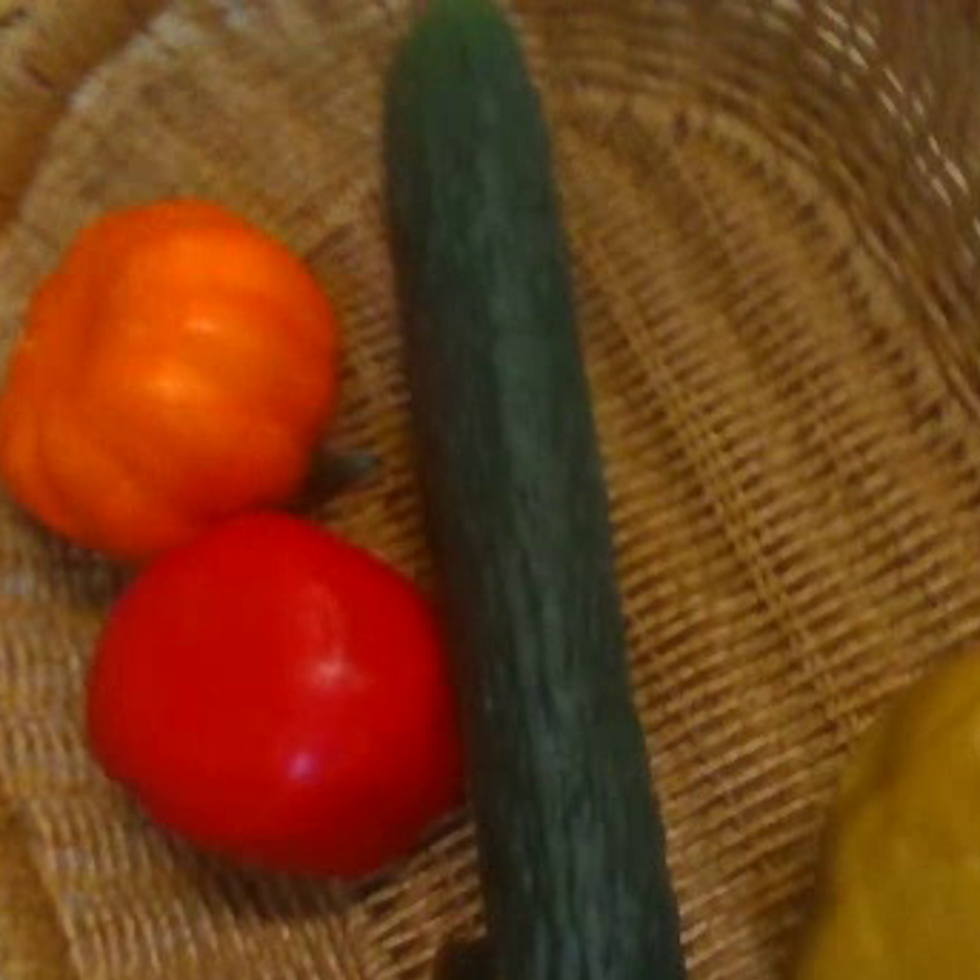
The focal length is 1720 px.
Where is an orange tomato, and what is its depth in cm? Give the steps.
Pixel: (170, 372)
Edge pixels: (99, 549), (241, 218)
Size in pixels = √((241 − 99)² + (549 − 218)²) = 360 px
Real size ≈ 7.5 cm
Depth = focal length × real size / size in pixels = 1720 × 7.5 / 360 = 35.8 cm
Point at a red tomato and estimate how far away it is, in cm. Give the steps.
Pixel: (272, 695)
Edge pixels: (142, 571), (422, 832)
Size in pixels = √((422 − 142)² + (832 − 571)²) = 383 px
Real size ≈ 7.7 cm
Depth = focal length × real size / size in pixels = 1720 × 7.7 / 383 = 34.6 cm
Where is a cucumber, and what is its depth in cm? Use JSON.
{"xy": [538, 658], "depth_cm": 32.6}
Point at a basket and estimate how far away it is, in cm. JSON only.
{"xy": [938, 344], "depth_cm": 35.7}
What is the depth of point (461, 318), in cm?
35.2
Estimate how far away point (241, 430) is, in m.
0.352
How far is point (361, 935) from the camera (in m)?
0.377
